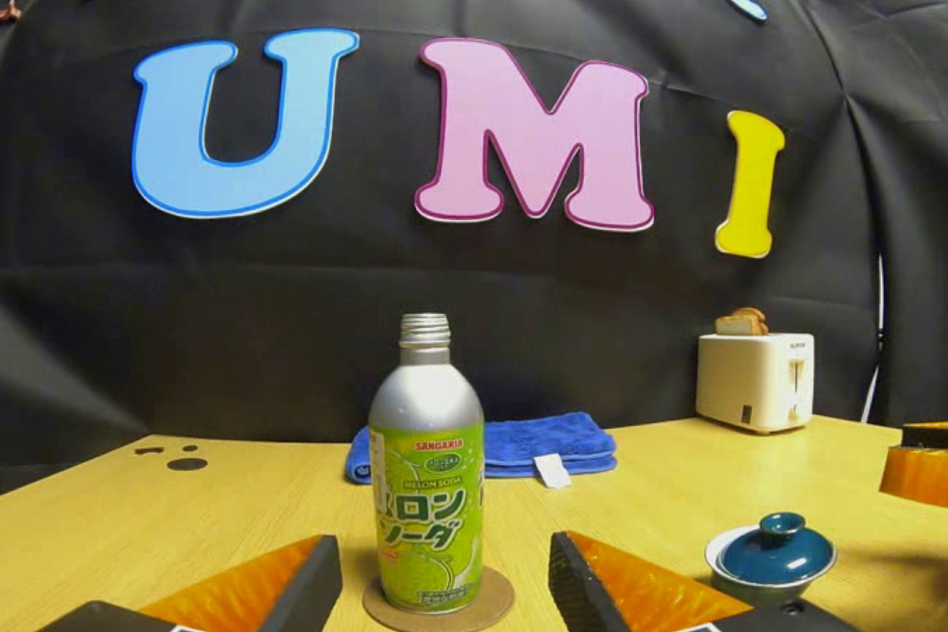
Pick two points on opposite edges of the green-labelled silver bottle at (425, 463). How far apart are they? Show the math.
Real size ≈ 5.7 cm
Edge pixels: (370, 463), (483, 463)
Size in pixels = 483 − 370 = 113 px
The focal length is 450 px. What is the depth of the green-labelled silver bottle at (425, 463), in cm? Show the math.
Distance from the camera = focal length × real size / size in pixels = 450 × 5.7 / 113 = 22.7 cm
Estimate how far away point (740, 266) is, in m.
0.652
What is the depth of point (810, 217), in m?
0.625
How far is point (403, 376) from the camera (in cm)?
21.5
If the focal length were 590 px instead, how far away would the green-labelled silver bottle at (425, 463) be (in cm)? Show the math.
Distance from the camera = focal length × real size / size in pixels = 590 × 5.7 / 113 = 29.8 cm
